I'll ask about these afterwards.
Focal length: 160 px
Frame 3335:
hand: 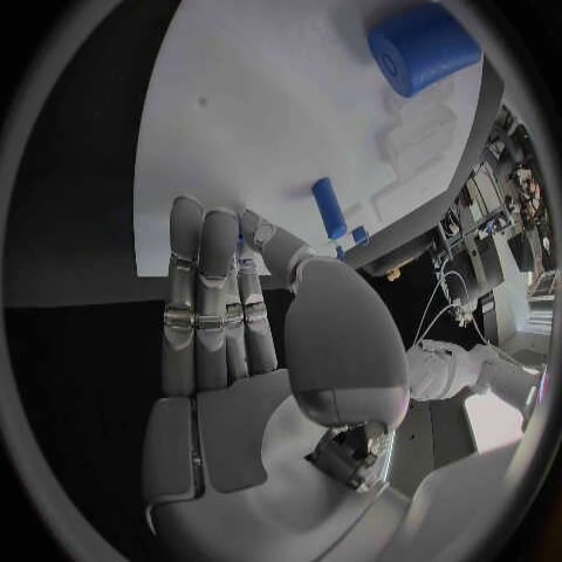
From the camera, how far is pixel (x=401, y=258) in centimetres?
109.4 centimetres
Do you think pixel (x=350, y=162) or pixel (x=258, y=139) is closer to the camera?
pixel (x=258, y=139)
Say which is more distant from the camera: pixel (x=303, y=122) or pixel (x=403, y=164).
pixel (x=403, y=164)
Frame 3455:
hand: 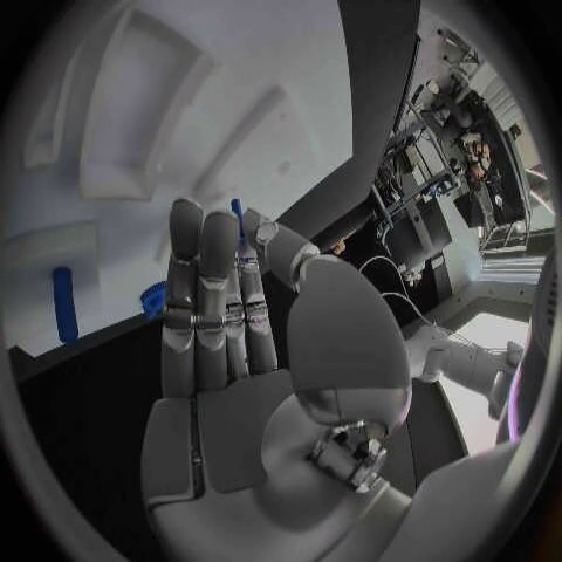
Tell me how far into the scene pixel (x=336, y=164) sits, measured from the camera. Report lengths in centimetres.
18.9 centimetres
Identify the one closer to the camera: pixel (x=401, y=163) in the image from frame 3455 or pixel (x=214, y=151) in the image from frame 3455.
pixel (x=214, y=151) in the image from frame 3455
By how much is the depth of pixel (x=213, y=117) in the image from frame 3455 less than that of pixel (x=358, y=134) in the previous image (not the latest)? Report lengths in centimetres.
2.4 centimetres
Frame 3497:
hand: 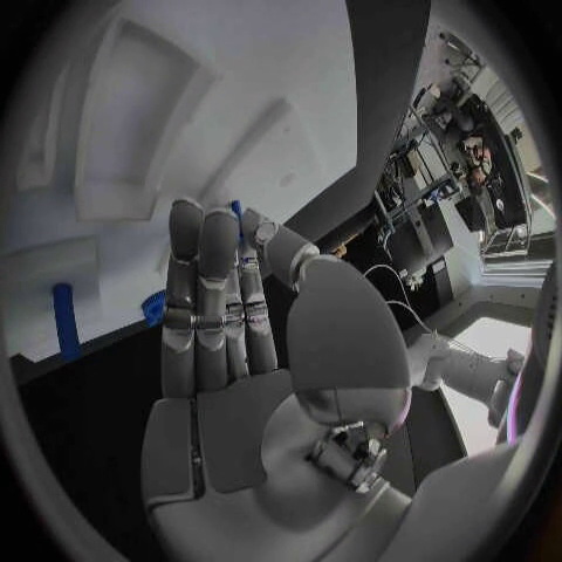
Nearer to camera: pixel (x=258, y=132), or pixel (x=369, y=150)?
pixel (x=258, y=132)
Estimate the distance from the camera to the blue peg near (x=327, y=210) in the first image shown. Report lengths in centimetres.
11.0 centimetres
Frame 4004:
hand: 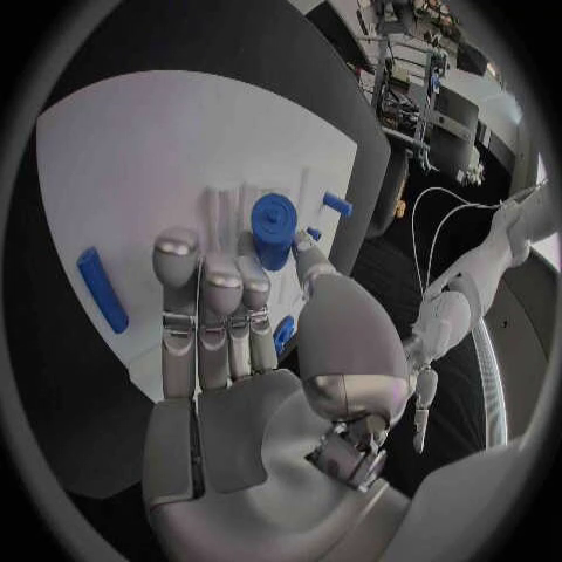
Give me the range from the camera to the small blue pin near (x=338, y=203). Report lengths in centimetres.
19.4 centimetres
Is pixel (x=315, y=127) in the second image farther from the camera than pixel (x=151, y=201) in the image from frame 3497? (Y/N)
Y
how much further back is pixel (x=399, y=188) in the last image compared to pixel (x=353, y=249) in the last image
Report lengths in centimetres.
41.6 centimetres
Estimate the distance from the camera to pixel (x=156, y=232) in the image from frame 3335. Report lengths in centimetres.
11.3 centimetres
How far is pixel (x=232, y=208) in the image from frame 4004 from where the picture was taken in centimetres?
12.0 centimetres
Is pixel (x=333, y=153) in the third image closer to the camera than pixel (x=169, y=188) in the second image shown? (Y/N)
N
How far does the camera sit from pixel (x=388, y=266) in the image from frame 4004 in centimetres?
176.6 centimetres
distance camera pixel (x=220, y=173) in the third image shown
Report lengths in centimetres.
9.3 centimetres
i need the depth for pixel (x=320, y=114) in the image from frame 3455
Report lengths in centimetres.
9.8 centimetres
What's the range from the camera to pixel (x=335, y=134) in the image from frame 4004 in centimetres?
17.2 centimetres
